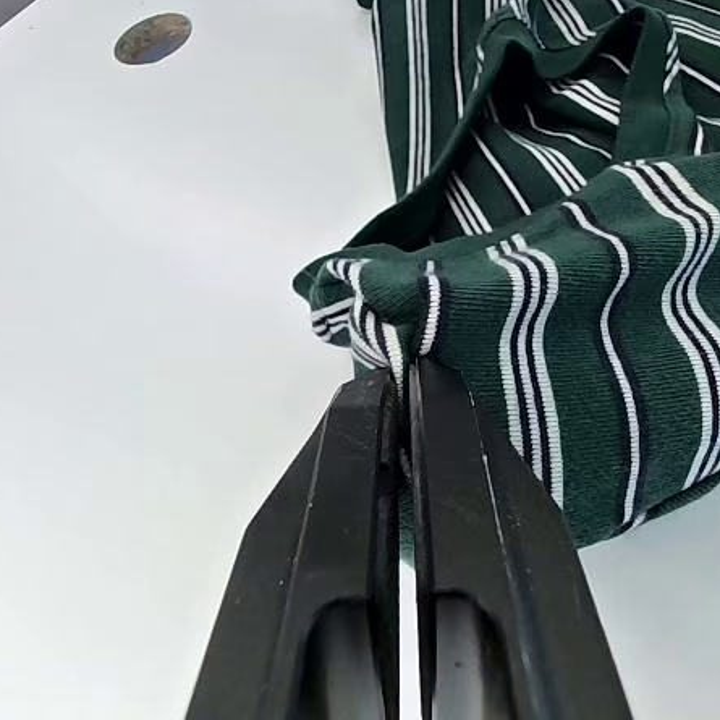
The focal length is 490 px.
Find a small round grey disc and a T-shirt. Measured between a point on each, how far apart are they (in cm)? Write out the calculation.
Small round grey disc: pixel (151, 38), depth ≈ 35.9 cm
T-shirt: pixel (643, 267), depth ≈ 12.2 cm
Difference in the image plane ≈ 31.1 cm
Depth difference = 35.9 - 12.2 = 23.7 cm
Total distance = √(difference in the image plane² + depth difference²) = √(31.1² + 23.7²) = 39.1 cm
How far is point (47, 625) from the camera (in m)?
0.189
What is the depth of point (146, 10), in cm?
37.5
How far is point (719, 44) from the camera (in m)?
0.232
